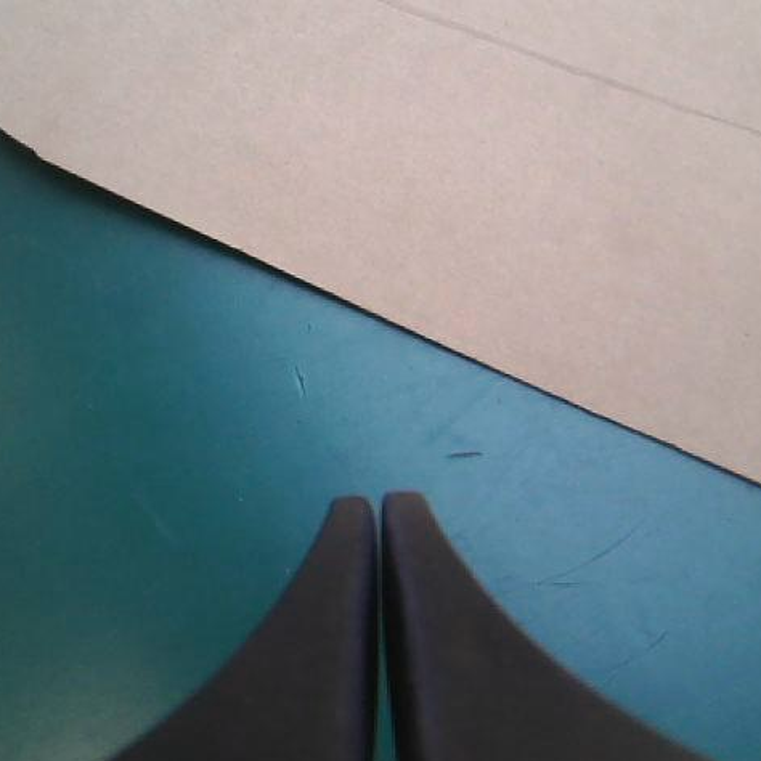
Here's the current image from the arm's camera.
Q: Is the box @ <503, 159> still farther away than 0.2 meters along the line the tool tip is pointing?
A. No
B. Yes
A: A
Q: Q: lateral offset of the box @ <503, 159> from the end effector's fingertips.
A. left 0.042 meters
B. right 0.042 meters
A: B
